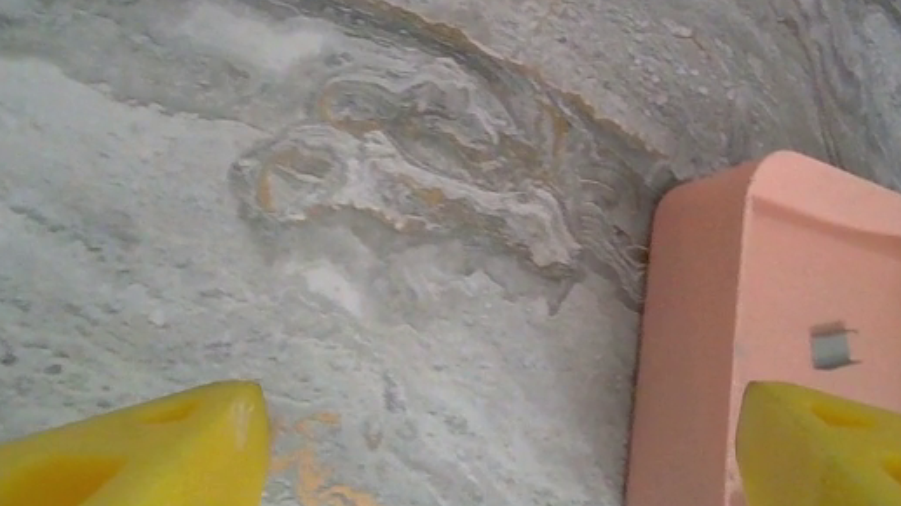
**Moving forward 2 inches along where it's aimed, does the hand stay short of the tray near (711, 321)?**
Yep.

**Are you pointing at the tray near (711, 321) closely enough that the miss is under 2 inches?**
Nope.

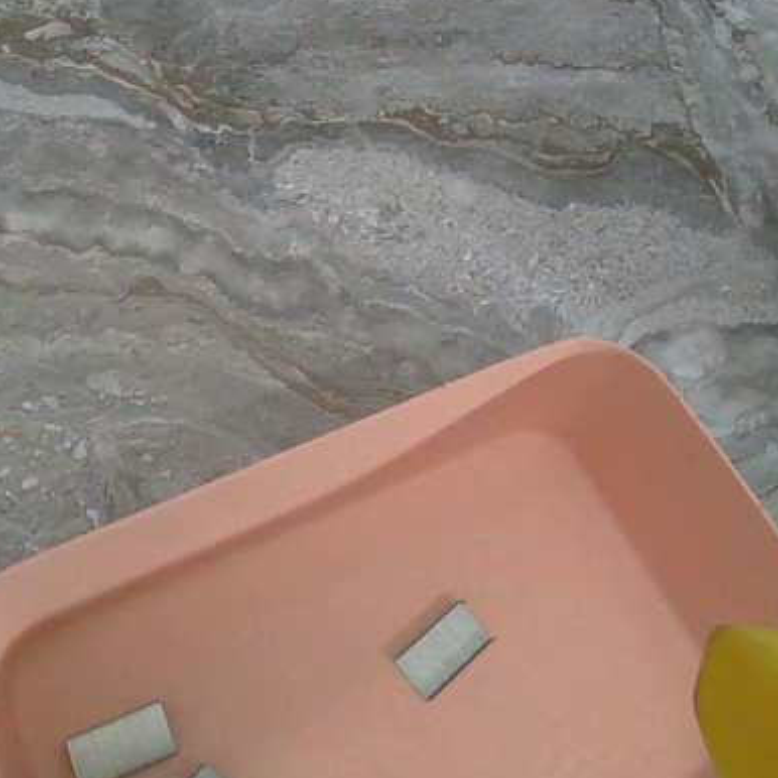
**Moving forward 2 inches along where it's aimed, does the hand stay short of the salmon-pink tray near (301, 496)?**
Yep.

